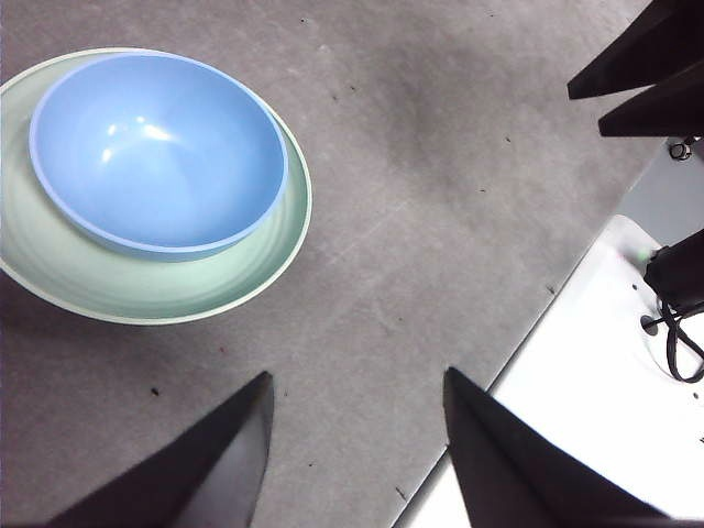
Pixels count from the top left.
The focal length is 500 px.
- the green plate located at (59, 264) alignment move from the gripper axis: 17.3 cm to the left, then 3.0 cm down
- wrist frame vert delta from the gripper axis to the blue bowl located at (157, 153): 2.3 cm up
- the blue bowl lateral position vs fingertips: 13.8 cm to the left
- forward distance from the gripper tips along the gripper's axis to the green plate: 16.4 cm
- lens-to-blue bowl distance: 34.0 cm
